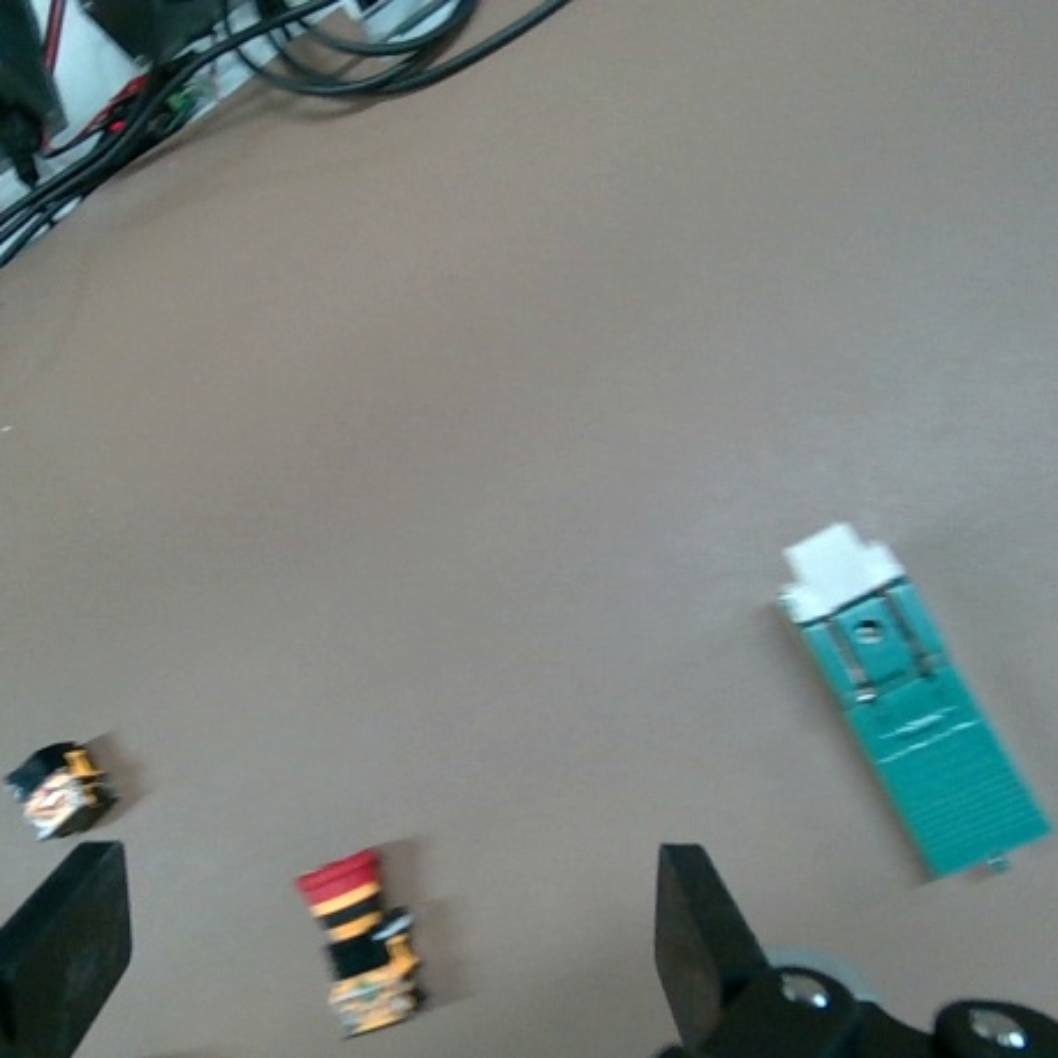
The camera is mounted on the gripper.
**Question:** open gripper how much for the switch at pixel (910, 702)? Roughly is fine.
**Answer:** about 44mm

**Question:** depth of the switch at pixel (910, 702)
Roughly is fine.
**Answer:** about 329mm

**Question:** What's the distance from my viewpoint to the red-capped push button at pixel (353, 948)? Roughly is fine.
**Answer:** about 400mm

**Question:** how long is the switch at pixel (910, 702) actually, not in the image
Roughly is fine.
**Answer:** about 135mm

